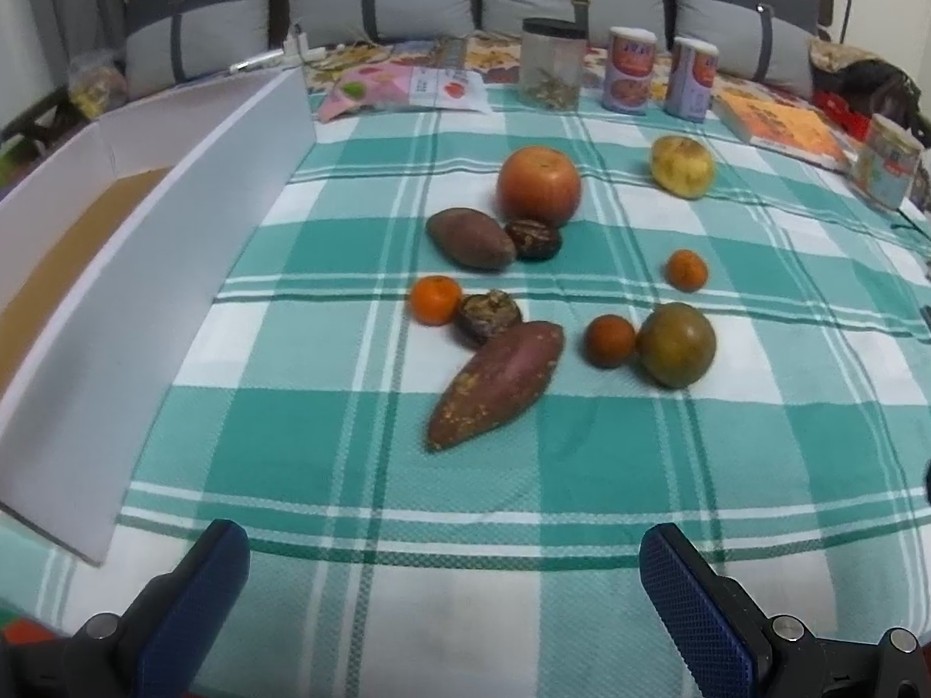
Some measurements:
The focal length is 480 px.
With the photo rotated by one half turn, is the brown oval fruit @ (676,343) to the right or left of the long reddish sweet potato @ (509,371)?
left
If you stood beside the camera facing the same way as the lens, which side is the white box @ (51,430) on, left or right?
left
Is the yellow fruit @ (680,162)'s center x pixel coordinate greater than the long reddish sweet potato @ (509,371)'s?
yes
If a function returns true when its first argument is nearer the camera, does `check(the brown oval fruit @ (676,343), the yellow fruit @ (680,162))` return true?
yes
Which direction should the yellow fruit @ (680,162) be pushed, toward the camera or away from the camera, so it ends up the same distance from the lens as the long reddish sweet potato @ (509,371)?
toward the camera
If someone looks at a mirrored copy of this photo, which side, right or left, should they search for the brown oval fruit @ (676,343)?
left
